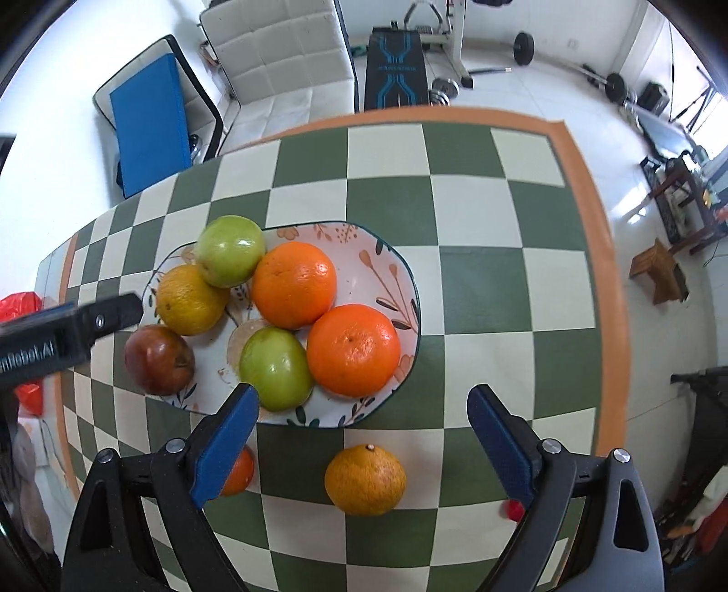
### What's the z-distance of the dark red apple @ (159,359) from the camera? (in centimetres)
18.2 cm

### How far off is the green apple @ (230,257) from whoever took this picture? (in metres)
0.181 m

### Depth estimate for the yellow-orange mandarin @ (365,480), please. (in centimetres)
15.8 cm

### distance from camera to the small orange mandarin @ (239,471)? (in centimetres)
18.2 cm

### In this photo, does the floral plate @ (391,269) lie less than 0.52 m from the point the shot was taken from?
yes

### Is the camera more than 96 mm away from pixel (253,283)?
yes

